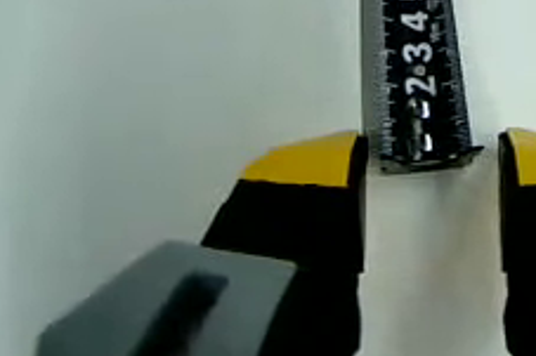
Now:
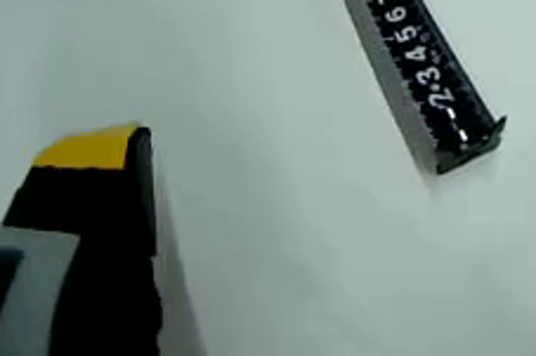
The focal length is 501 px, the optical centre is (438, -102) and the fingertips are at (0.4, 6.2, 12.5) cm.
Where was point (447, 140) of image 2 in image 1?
[401, 144]
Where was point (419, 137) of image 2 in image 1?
[375, 125]
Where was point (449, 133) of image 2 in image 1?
[409, 136]
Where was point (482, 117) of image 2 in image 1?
[459, 130]
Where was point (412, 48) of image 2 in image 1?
[412, 11]
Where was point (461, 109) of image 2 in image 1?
[438, 110]
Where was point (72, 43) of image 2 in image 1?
out of view
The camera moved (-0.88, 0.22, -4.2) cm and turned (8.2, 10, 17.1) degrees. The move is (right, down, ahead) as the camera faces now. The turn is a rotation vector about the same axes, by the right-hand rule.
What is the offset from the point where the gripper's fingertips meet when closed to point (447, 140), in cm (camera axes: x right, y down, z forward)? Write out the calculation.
Same point in image 1: (401, 144)
Lens distortion: large, but it mostly cancels out here
Without the rotation = (401, 144) rotated by (-8.2, -10, -17.1) degrees = (399, 258)
Shift in y = 258 − 140 = 118 px
Pixels from centre = 258 − (-102) = 360 px
Depth = (focal length × move down − pixels from centre × move ahead) ÷ shift = (501 × 0.22 − 360 × (-4.2)) ÷ 118 = (110.22 − (-1512)) ÷ 118 = 1622.22 ÷ 118 = 13.7 cm
Right of the camera ≈ 0.3 cm
Down from the camera ≈ 7.2 cm
Offset = (right, down, depth) − fingertips = (0.3, 7.2, 13.7) − (0.4, 6.2, 12.5) = (-0.1, 1.0, 1.2) cm
Between the fingers? maybe
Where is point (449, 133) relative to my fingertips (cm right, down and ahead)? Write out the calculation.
Same point in image 1: (409, 136)
Lens distortion: large, but it mostly cancels out here
Without the rotation = (409, 136) rotated by (-8.2, -10, -17.1) degrees = (405, 246)
Shift in y = 246 − 133 = 113 px
Pixels from centre = 246 − (-102) = 348 px
Depth = (focal length × move down − pixels from centre × move ahead) ÷ shift = (501 × 0.22 − 348 × (-4.2)) ÷ 113 = (110.22 − (-1461.6)) ÷ 113 = 1571.82 ÷ 113 = 13.9 cm
Right of the camera ≈ 0.3 cm
Down from the camera ≈ 7.1 cm
Offset = (right, down, depth) − fingertips = (0.3, 7.1, 13.9) − (0.4, 6.2, 12.5) = (-0.1, 0.9, 1.4) cm
Between the fingers? maybe
